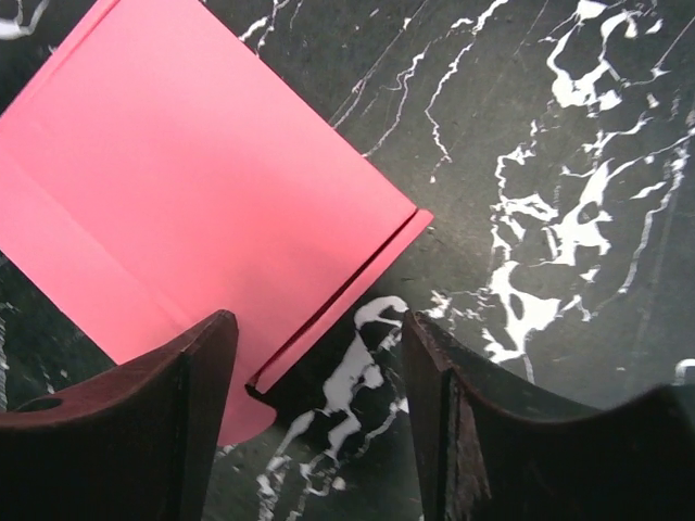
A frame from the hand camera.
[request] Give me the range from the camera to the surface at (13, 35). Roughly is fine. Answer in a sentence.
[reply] Relative to the camera, the surface at (13, 35) sits at a depth of 7 inches.
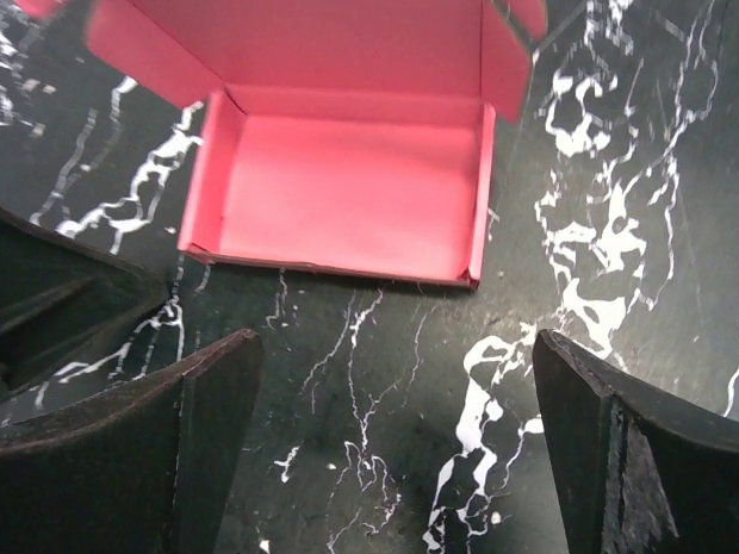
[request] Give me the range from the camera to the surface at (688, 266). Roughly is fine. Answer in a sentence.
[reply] Relative to the camera, the surface at (688, 266) sits at a depth of 8 inches.
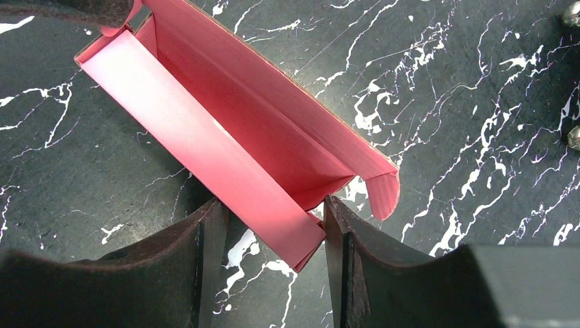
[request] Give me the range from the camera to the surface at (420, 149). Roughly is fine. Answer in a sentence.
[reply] Relative to the camera, the surface at (420, 149) sits at a depth of 10 inches.
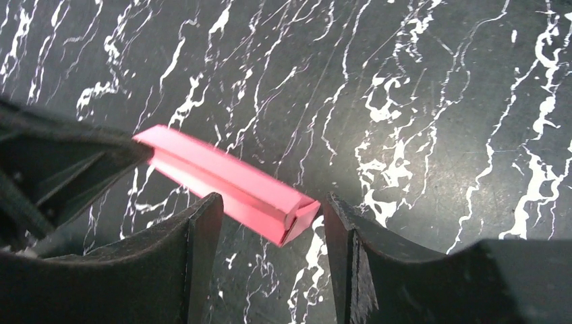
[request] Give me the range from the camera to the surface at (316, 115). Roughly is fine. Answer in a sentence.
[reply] Relative to the camera, the surface at (316, 115) sits at a depth of 11 inches.
